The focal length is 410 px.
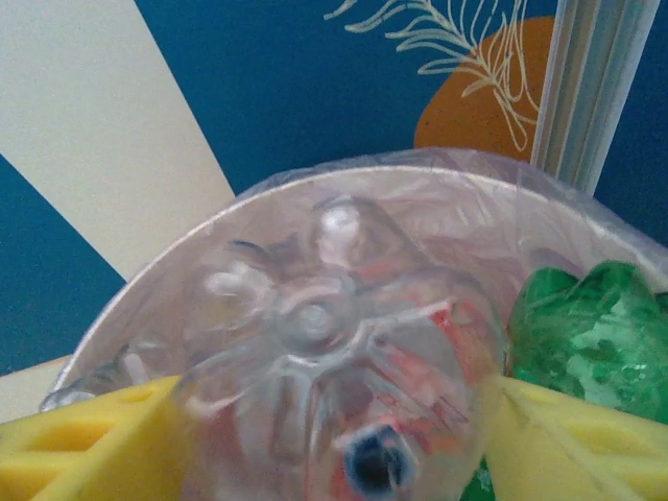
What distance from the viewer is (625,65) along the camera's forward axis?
269mm

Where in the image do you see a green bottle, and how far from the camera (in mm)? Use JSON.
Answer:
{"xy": [590, 329], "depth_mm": 114}

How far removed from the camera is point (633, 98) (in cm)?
27.9

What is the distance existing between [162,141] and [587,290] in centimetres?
26.0

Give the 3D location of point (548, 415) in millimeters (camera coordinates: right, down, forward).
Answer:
(38, 29, 71)

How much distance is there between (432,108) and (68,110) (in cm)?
24.3

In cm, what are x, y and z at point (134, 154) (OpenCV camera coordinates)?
(-13.5, -6.5, 27.8)

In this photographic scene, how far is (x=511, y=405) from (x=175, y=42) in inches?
9.85

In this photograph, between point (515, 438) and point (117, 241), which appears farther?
point (117, 241)

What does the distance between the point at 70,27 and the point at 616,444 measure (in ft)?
0.94

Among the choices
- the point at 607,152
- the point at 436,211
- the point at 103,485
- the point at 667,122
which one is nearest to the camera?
the point at 103,485

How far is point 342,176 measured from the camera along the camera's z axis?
0.741 feet

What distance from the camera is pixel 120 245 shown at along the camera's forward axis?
0.33 meters

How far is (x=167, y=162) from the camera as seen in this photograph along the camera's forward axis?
0.29m

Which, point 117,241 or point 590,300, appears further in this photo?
point 117,241

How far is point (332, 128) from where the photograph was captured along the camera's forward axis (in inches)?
11.72

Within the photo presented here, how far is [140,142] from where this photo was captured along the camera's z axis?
10.73 inches

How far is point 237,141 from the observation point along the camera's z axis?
288 mm
